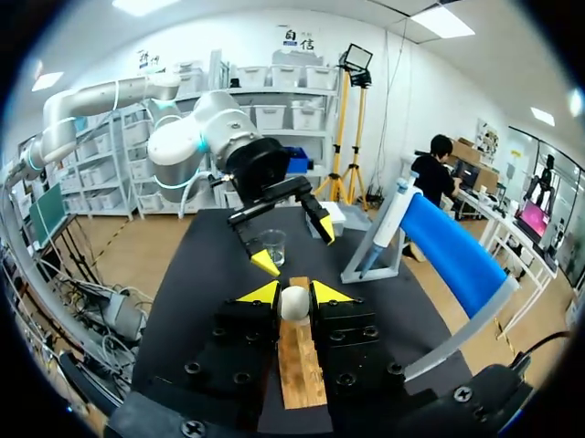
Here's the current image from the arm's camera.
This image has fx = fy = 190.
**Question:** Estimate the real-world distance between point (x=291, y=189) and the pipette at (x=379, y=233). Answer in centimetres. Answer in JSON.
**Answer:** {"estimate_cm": 17.6}

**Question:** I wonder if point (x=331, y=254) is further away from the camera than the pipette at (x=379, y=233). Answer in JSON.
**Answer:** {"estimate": true}

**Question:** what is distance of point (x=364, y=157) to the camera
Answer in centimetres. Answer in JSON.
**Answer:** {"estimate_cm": 243.1}

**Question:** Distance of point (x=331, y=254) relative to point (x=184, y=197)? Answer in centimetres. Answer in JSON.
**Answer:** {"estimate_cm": 41.4}

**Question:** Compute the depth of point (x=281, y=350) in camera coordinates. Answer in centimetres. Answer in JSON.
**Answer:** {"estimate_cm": 28.0}

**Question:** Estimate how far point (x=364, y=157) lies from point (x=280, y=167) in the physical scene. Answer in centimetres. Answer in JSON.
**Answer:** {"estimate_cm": 248.3}

